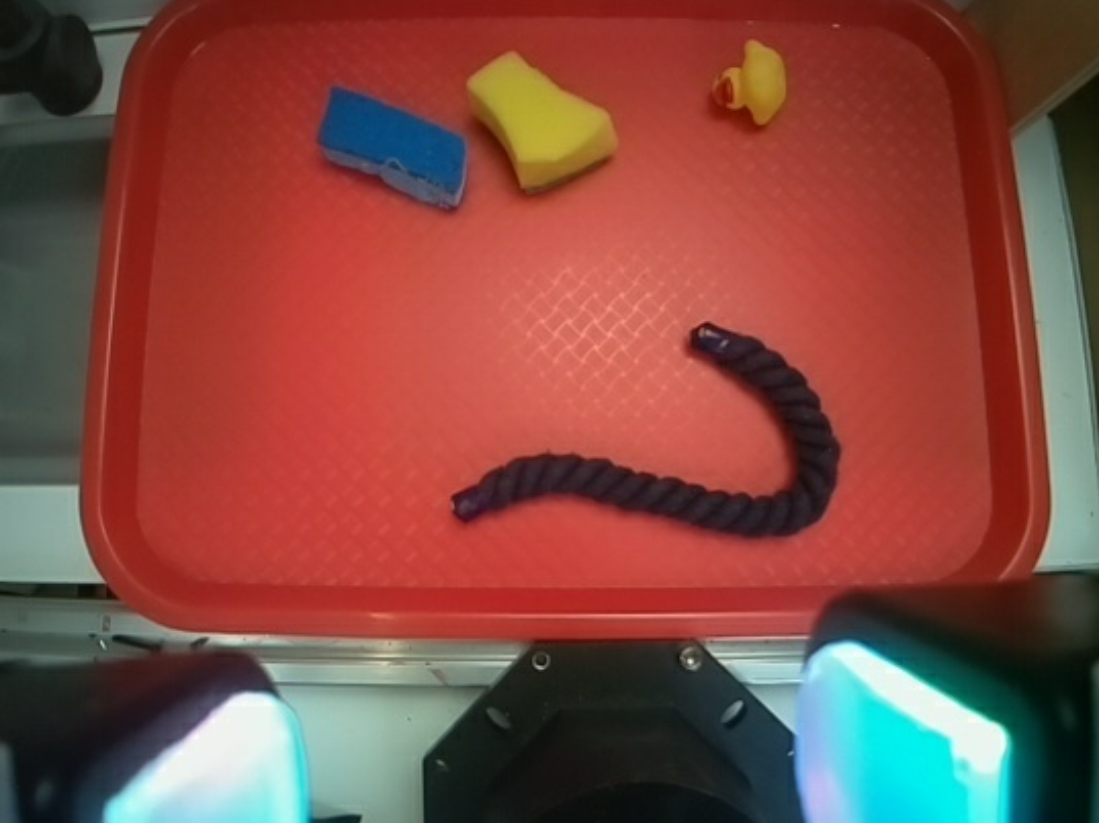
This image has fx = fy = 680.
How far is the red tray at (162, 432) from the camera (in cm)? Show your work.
Physical size: about 40.9 cm
Edges: (95, 301), (1030, 301)
Size in pixels = 1030 - 95 = 935 px
Distance from the camera = focal length * physical size / size in pixels = 680 * 40.9 / 935 = 29.7 cm
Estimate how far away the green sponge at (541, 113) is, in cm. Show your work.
Physical size: about 5.7 cm
Edges: (505, 54), (578, 173)
Size in pixels = sqrt((578 - 505)^2 + (173 - 54)^2) = 140 px
Distance from the camera = focal length * physical size / size in pixels = 680 * 5.7 / 140 = 27.7 cm
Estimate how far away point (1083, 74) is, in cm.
25.4
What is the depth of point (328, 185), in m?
0.300
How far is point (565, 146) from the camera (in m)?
0.270
